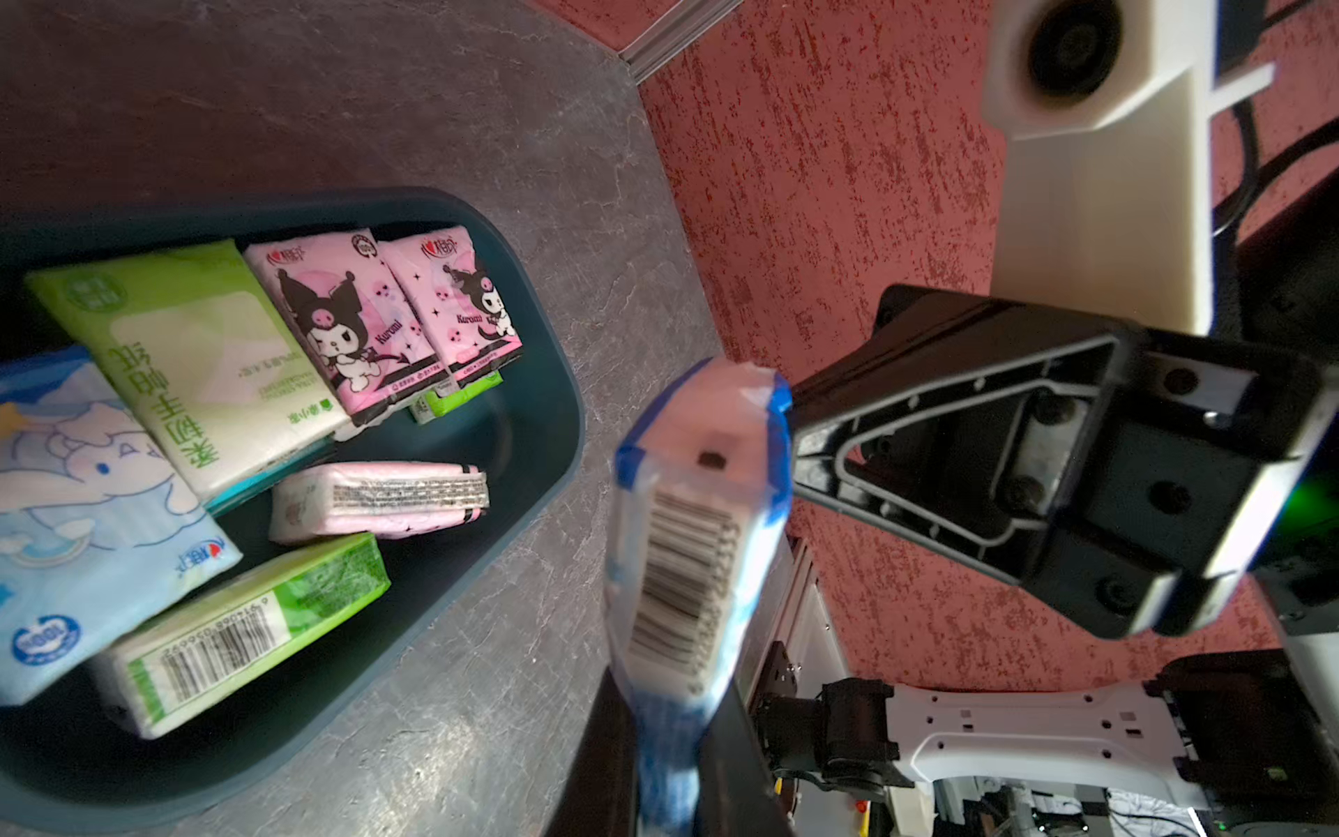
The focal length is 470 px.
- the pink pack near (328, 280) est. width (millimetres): 47
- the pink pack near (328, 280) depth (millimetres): 194
